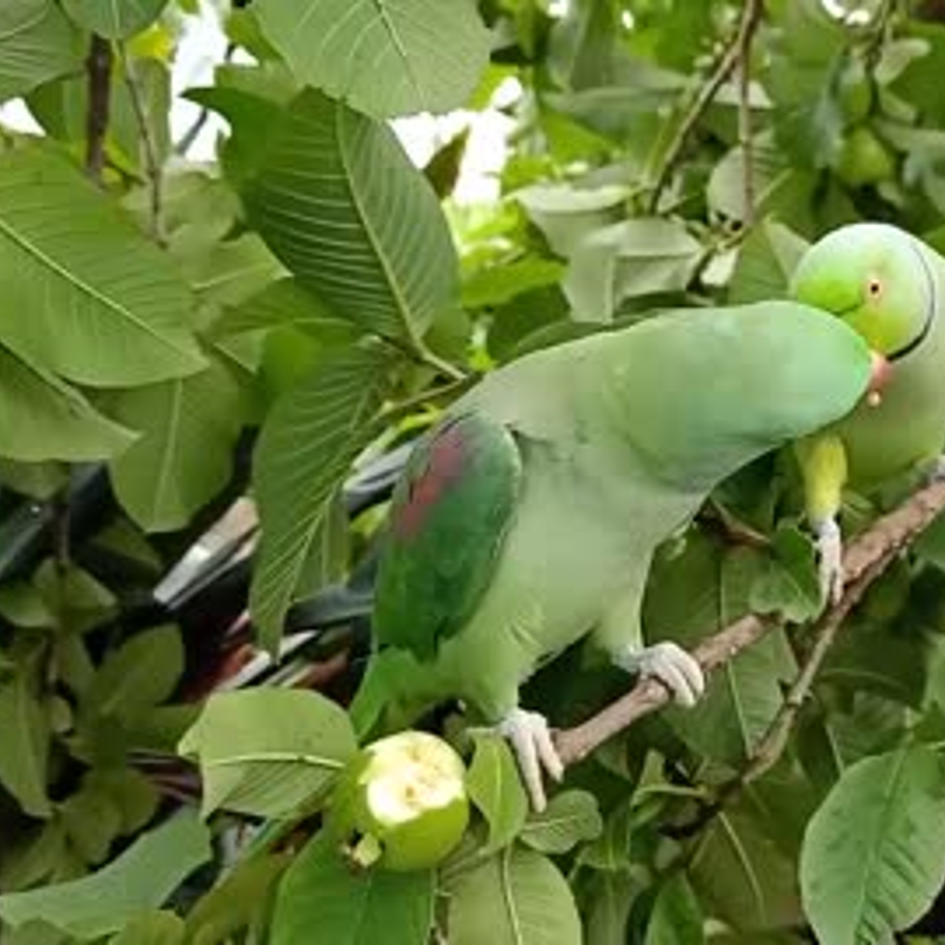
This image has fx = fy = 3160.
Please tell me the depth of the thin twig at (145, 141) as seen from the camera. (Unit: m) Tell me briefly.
1.53 m.
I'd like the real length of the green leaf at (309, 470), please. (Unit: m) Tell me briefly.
0.14 m or so.
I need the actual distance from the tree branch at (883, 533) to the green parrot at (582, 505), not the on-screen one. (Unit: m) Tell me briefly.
0.17 m
